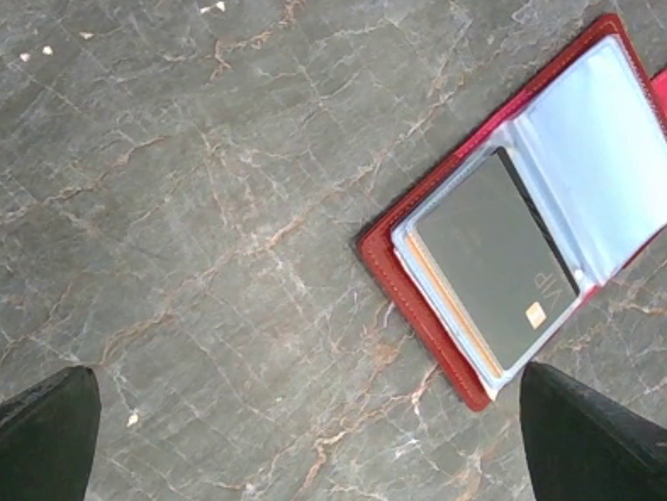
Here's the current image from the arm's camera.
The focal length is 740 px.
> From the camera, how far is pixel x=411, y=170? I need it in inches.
11.9 inches.
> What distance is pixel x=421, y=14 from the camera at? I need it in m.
0.293 meters.
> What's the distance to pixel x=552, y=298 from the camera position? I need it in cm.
33.3 centimeters.
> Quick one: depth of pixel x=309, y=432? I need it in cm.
30.2 centimeters.
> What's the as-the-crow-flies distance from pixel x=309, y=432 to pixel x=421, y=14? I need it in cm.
17.4 centimeters.
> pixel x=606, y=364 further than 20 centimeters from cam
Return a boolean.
True
